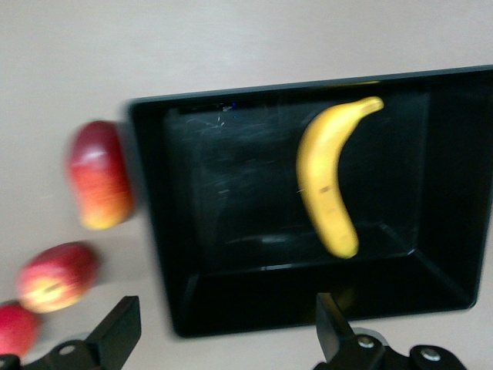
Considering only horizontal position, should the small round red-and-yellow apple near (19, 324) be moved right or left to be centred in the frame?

right

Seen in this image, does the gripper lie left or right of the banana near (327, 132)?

left

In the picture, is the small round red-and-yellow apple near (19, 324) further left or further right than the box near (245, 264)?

left

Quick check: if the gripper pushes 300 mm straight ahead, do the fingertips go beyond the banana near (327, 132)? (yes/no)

yes

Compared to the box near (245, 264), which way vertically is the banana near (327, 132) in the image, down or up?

up

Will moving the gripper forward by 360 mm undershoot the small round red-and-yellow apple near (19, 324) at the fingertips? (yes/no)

no

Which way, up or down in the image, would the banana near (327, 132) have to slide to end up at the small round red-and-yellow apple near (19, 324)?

down

